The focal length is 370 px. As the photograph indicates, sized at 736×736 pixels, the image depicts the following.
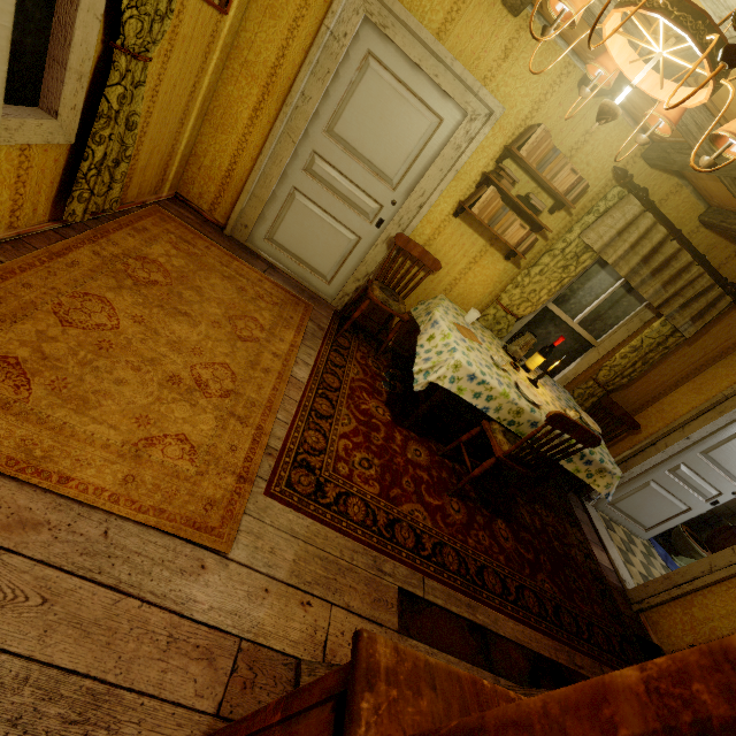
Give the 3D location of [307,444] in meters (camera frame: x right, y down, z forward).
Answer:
(-0.40, 0.50, 2.41)

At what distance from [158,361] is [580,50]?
12.2ft

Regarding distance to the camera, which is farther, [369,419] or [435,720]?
[369,419]

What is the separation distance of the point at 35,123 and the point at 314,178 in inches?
84.0

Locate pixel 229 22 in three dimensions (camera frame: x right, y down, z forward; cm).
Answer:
(-105, -261, 278)

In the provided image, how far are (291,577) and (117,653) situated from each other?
0.71 meters

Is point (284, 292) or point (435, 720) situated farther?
point (284, 292)

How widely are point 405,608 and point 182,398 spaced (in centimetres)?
171

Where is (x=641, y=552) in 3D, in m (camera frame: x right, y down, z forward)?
(3.44, 2.32, 4.63)

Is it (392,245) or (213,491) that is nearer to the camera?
(213,491)

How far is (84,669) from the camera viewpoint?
1.16 metres

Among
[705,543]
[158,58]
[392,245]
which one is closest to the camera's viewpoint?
[158,58]

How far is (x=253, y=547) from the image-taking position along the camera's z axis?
1.75 meters

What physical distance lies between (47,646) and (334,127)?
3755 millimetres

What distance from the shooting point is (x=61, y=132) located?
1.98 m

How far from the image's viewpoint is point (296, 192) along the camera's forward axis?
3596 millimetres

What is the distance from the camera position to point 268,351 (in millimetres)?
2826

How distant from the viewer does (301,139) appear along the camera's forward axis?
334cm

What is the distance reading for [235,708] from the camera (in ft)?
4.31

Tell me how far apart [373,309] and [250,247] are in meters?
1.45

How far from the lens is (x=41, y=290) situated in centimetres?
199

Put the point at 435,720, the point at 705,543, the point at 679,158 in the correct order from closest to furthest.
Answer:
the point at 435,720 < the point at 679,158 < the point at 705,543

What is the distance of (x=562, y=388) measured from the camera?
4238mm
